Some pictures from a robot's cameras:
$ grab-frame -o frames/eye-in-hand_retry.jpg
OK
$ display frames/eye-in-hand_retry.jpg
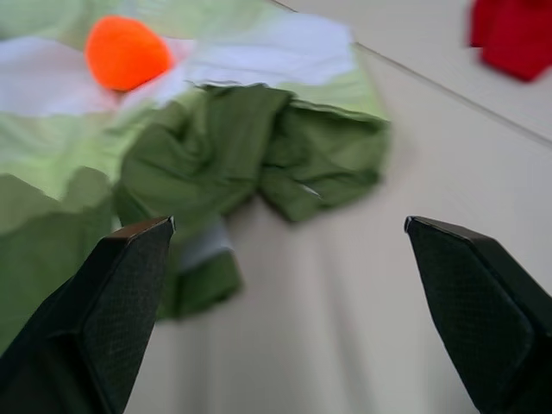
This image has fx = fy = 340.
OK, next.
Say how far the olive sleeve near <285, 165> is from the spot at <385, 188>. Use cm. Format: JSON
{"estimate_cm": 7.1}
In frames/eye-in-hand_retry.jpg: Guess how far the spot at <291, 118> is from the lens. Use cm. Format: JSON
{"estimate_cm": 24.5}
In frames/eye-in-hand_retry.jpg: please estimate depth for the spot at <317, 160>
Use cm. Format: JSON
{"estimate_cm": 22.4}
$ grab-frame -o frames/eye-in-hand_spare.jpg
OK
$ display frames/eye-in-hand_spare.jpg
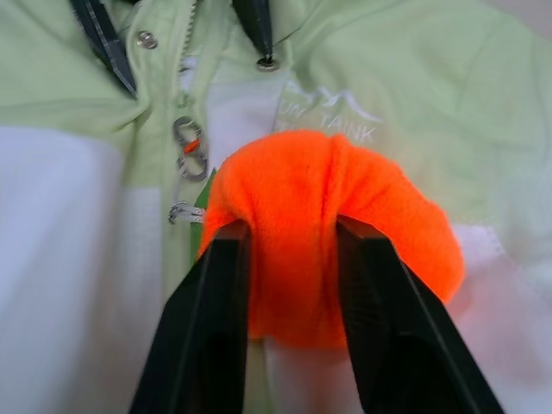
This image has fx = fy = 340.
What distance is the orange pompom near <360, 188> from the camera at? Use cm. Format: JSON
{"estimate_cm": 10.0}
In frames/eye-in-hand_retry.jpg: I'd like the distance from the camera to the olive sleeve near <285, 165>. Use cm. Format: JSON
{"estimate_cm": 22.9}
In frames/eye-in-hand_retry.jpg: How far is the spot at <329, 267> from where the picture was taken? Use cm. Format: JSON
{"estimate_cm": 21.1}
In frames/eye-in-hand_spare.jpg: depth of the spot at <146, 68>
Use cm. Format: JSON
{"estimate_cm": 15.9}
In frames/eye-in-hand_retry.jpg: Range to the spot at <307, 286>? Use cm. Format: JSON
{"estimate_cm": 20.6}
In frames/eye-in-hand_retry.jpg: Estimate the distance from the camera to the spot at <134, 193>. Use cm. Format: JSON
{"estimate_cm": 20.7}
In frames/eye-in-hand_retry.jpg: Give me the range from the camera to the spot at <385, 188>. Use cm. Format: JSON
{"estimate_cm": 23.5}
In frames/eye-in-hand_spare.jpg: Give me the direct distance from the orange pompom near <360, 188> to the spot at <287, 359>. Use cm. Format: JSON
{"estimate_cm": 5.4}
